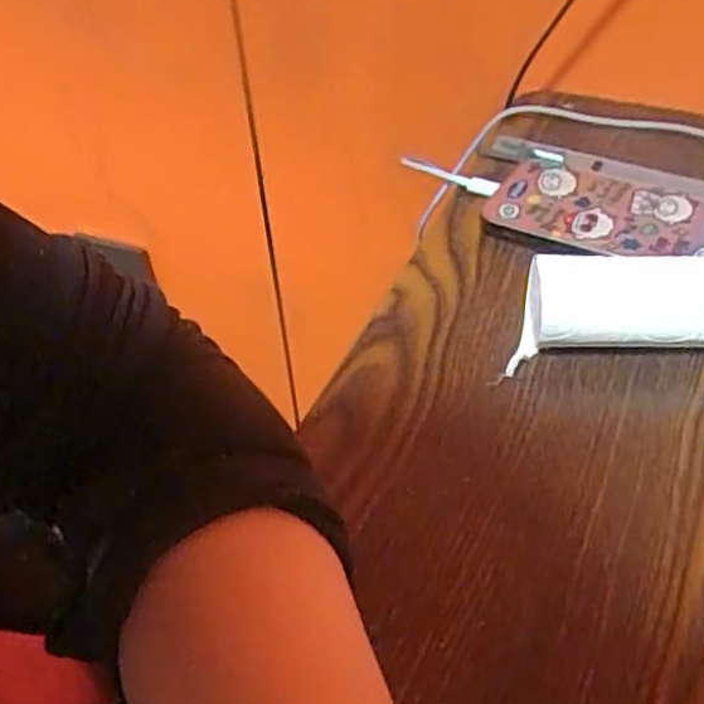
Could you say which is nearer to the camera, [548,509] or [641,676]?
[641,676]

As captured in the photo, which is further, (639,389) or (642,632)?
(639,389)

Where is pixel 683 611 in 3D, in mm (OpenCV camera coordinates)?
(109, 86, 249)

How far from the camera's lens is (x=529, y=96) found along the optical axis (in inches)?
18.80

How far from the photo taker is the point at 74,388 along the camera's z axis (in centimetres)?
27.2

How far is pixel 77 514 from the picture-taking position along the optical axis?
29.3cm

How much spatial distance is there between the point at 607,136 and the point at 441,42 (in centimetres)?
11.5

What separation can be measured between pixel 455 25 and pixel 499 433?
0.207 m

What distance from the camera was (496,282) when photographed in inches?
14.71

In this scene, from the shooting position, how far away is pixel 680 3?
44.4cm

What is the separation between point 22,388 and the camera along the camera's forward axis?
272 mm

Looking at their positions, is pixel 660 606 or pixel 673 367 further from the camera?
pixel 673 367

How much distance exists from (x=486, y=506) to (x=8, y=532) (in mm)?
177

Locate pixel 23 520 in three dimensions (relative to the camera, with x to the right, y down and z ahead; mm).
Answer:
(-120, 62, 296)

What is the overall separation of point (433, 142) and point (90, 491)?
39.3cm

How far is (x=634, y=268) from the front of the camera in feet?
1.066

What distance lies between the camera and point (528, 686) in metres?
0.235

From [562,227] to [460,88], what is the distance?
0.150 meters

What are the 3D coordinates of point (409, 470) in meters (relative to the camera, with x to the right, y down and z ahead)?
(0.023, 0.046, 0.302)

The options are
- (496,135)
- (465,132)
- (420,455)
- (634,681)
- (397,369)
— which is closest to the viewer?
(634,681)

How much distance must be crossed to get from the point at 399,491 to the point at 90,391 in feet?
0.376

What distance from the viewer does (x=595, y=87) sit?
0.507m

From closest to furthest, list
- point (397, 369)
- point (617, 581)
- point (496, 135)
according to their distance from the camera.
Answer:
point (617, 581) → point (397, 369) → point (496, 135)
